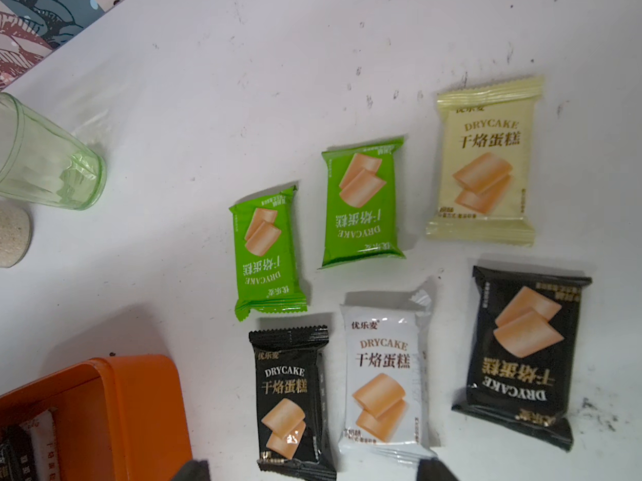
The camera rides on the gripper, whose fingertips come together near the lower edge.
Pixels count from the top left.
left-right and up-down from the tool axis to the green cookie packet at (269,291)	2.7 cm to the left and 2.0 cm down.
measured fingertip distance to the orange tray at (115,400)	16.5 cm.
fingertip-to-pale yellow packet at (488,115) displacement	10.0 cm to the right, 7.8 cm up and 15.2 cm forward.
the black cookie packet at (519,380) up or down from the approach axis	Down.
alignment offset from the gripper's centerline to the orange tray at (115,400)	11.9 cm to the left and 6.7 cm down.
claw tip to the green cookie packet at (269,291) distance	14.4 cm.
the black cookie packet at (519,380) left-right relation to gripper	Right.
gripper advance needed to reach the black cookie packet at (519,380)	7.1 cm.
